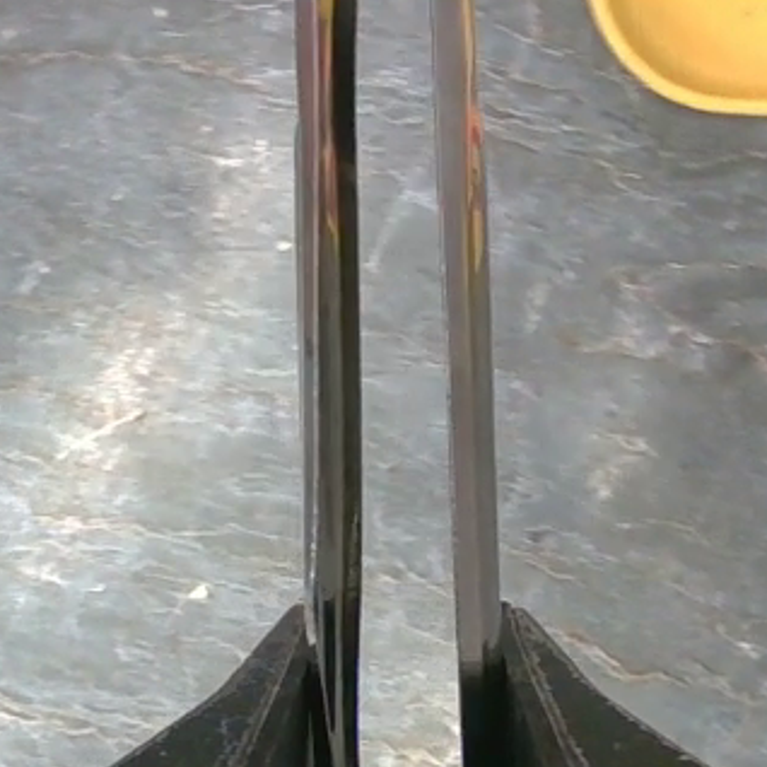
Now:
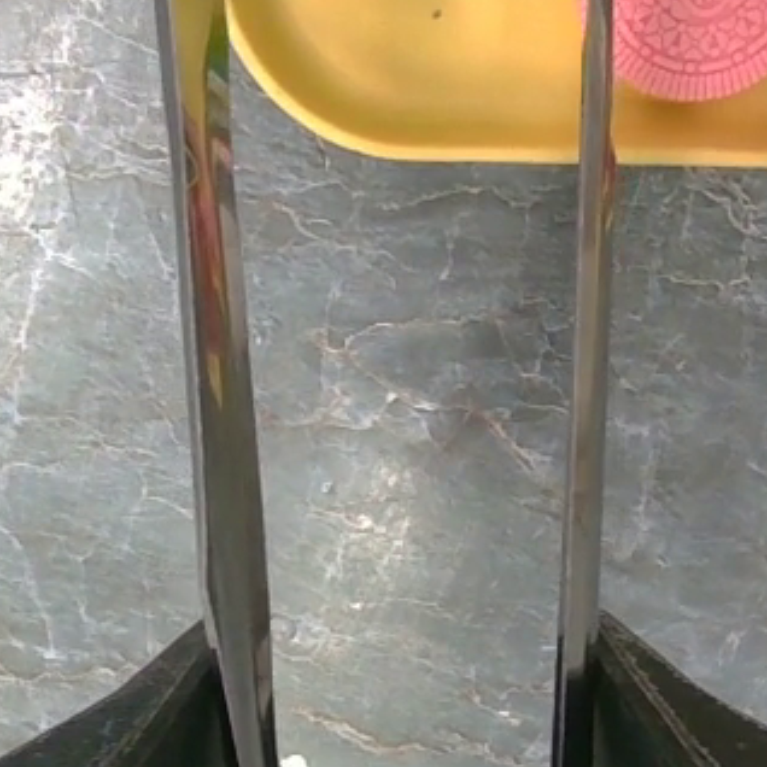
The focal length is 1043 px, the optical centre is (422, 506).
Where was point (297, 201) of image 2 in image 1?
[616, 159]
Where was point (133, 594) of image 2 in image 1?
[425, 503]
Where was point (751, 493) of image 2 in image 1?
out of view
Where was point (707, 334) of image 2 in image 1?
out of view
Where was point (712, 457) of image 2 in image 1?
out of view
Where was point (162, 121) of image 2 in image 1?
[517, 90]
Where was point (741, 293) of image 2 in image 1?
out of view
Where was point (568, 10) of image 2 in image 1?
out of view
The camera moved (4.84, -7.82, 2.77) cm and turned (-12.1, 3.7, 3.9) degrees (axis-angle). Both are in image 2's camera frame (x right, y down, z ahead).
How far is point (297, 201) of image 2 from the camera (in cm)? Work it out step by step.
Same point in image 1: (616, 159)
Lens distortion: small
Without the rotation = (616, 159) rotated by (12.1, -3.7, -3.9) degrees = (529, -115)
Shift in y = -115 - 201 = -316 px
Pixels from centre = -115 - 506 = -621 px
Depth = (focal length × move down - pixels from centre × move ahead) / shift = (1043 × (-7.82) - (-621) × 2.77) / (-316) = (-8156.26 - (-1720.17)) / (-316) = -6436.09 / (-316) = 20.4 cm
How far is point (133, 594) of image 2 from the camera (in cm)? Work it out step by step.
Same point in image 1: (425, 503)
Lens distortion: small
Without the rotation = (425, 503) rotated by (12.1, -3.7, -3.9) degrees = (349, 281)
Shift in y = 281 - 594 = -313 px
Pixels from centre = 281 - 506 = -225 px
Depth = (focal length × move down - pixels from centre × move ahead) / shift = (1043 × (-7.82) - (-225) × 2.77) / (-313) = (-8156.26 - (-623.25)) / (-313) = -7533.01 / (-313) = 24.1 cm
